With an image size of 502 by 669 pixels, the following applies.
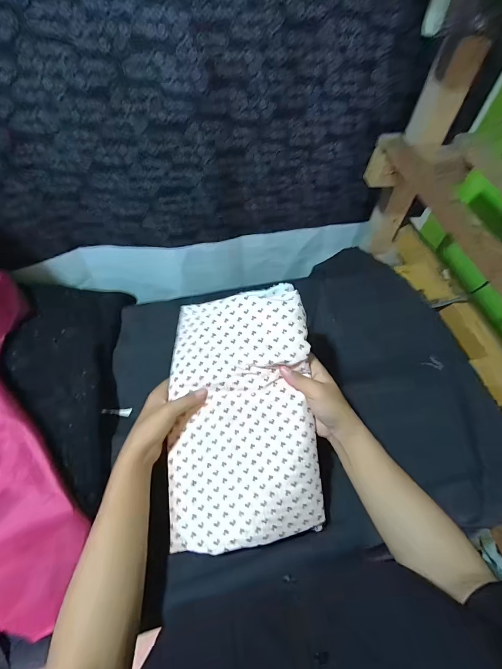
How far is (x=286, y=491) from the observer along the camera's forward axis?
0.40 meters

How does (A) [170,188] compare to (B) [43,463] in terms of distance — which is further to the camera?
(A) [170,188]

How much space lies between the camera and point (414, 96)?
1.908ft

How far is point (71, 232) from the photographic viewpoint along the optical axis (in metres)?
0.69

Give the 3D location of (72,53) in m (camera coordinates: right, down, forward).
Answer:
(-0.247, -0.388, 0.454)

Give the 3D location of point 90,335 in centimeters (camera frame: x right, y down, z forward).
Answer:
(-26.7, 0.1, 54.6)

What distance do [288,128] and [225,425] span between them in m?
0.53

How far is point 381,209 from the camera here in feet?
2.31

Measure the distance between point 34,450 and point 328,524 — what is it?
0.38 m

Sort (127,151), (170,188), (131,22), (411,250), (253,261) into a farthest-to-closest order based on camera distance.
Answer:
(253,261) → (411,250) → (170,188) → (127,151) → (131,22)

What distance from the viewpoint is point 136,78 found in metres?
0.48

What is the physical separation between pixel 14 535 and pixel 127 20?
2.144 feet

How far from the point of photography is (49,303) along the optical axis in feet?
2.21

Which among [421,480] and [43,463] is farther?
[421,480]

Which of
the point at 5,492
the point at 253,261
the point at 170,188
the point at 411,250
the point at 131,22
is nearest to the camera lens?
the point at 5,492

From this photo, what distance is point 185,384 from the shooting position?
1.452ft

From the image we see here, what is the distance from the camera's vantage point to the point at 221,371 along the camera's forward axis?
42.3cm

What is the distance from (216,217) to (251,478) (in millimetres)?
532

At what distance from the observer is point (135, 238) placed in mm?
729

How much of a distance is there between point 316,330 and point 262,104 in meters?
0.40

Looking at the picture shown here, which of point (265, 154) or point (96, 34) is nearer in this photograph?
point (96, 34)

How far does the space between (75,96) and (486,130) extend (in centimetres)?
77.7

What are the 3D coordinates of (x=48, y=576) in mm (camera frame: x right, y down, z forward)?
(-225, 270, 365)
